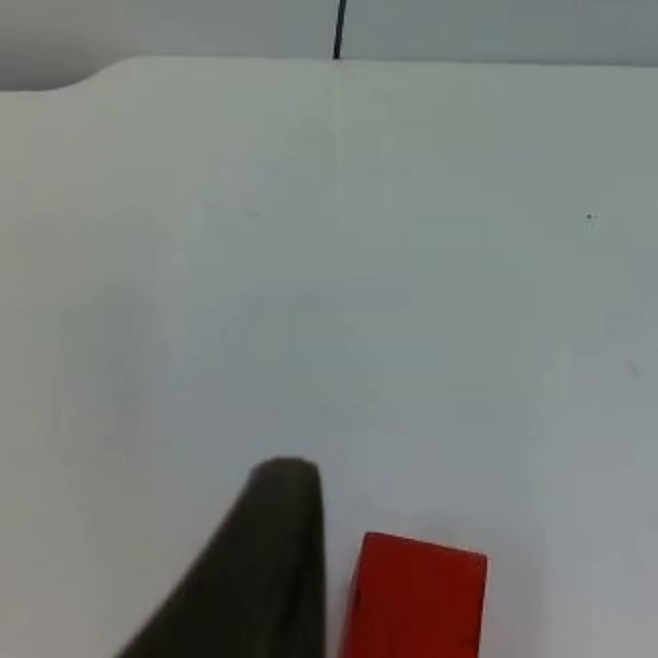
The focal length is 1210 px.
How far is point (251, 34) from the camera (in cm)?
66.7
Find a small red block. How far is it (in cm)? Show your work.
Location: (418, 605)
Edges: (350, 593), (481, 608)
Span in the image = √((481 − 350)² + (608 − 593)²) = 132 px
Physical span ≈ 4.8 cm
Distance from the camera = focal length × physical span ÷ span in the image = 1210 × 4.8 ÷ 132 = 44.0 cm
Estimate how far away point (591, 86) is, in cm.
70.4
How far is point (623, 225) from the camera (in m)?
0.639
